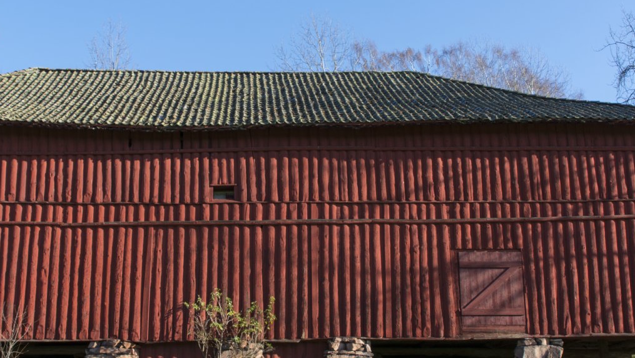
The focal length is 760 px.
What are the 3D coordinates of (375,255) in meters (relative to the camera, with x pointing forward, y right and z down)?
(16.01, 1.19, 1.61)

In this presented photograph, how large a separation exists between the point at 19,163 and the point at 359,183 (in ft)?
24.0

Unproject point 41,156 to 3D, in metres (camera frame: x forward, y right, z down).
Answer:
(15.96, -5.93, -0.50)

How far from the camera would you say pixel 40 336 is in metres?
14.9

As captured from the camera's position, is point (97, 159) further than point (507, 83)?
No

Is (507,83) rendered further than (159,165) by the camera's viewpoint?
Yes

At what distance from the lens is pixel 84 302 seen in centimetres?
1518

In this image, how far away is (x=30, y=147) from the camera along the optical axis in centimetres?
1600

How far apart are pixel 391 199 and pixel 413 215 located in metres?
0.55

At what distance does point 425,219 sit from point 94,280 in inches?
278

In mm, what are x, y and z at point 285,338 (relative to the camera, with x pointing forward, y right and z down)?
(15336, -653, 3254)

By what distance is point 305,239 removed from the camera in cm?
1599

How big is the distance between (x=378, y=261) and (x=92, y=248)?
5992mm

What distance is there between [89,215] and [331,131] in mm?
5504

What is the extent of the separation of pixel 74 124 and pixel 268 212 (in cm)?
452

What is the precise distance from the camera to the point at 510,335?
15.7 m

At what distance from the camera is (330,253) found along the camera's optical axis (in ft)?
52.3

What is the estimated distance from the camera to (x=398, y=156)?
16.7 metres

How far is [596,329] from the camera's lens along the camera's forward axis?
52.3ft

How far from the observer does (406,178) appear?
16.6m

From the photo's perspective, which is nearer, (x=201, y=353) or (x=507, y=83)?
(x=201, y=353)
